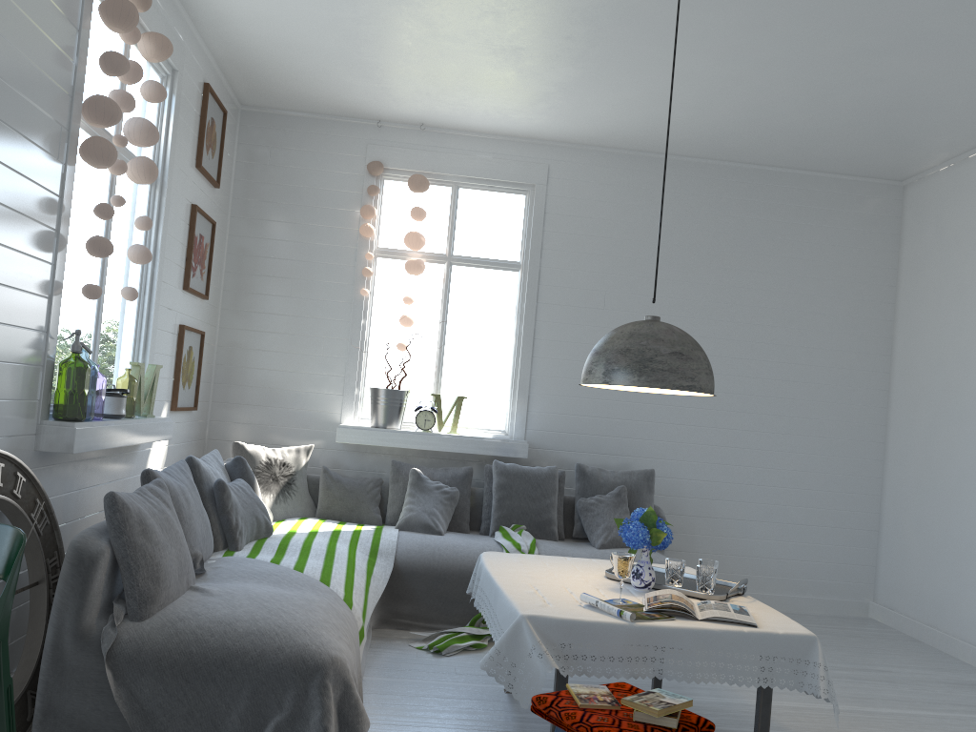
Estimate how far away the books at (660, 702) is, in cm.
257.3
